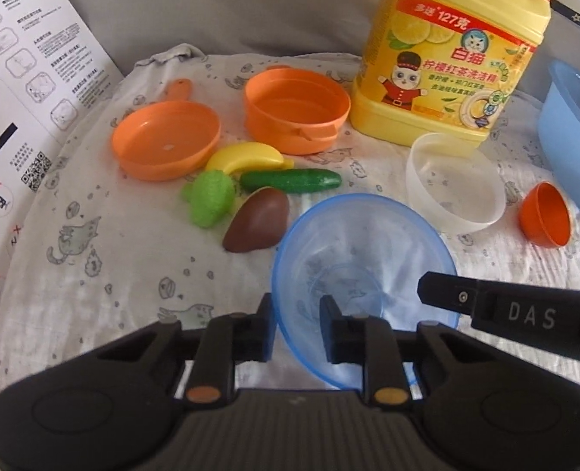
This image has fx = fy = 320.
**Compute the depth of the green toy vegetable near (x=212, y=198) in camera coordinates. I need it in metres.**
0.199

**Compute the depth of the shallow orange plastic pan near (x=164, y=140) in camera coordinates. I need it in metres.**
0.250

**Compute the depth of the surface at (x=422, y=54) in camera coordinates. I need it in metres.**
0.210

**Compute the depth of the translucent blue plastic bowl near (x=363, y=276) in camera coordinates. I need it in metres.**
0.186

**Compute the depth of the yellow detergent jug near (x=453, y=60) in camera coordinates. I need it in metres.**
0.207

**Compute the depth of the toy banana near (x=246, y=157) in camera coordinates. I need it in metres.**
0.226

